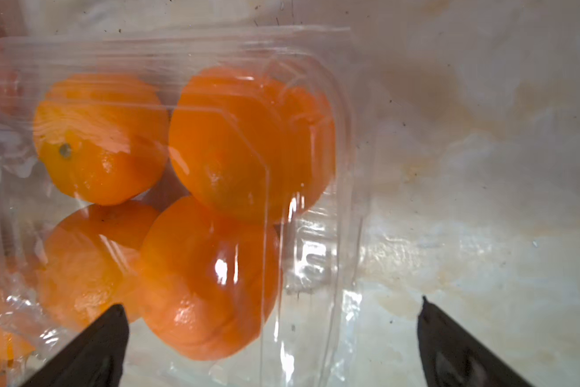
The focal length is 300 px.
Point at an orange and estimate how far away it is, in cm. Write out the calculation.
Location: (210, 258)
Edges: (141, 259), (272, 307)
Size in the image = sqrt((272 - 141)**2 + (307 - 259)**2) = 140 px
Physical size ~ 7.1 cm
Distance = focal length * physical size / size in the image = 300 * 7.1 / 140 = 15.2 cm
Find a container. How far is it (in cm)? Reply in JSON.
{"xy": [137, 180], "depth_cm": 17.6}
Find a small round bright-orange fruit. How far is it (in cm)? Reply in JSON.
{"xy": [101, 254], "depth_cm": 17.3}
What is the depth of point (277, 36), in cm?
17.0
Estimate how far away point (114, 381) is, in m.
0.087
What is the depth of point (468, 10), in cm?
14.0
